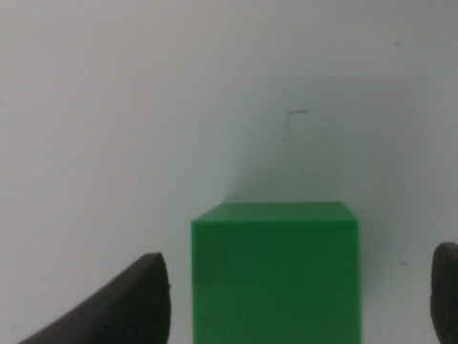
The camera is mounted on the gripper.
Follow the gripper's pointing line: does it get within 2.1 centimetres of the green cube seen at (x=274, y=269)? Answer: yep
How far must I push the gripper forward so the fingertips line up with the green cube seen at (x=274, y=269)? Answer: 1.7 centimetres
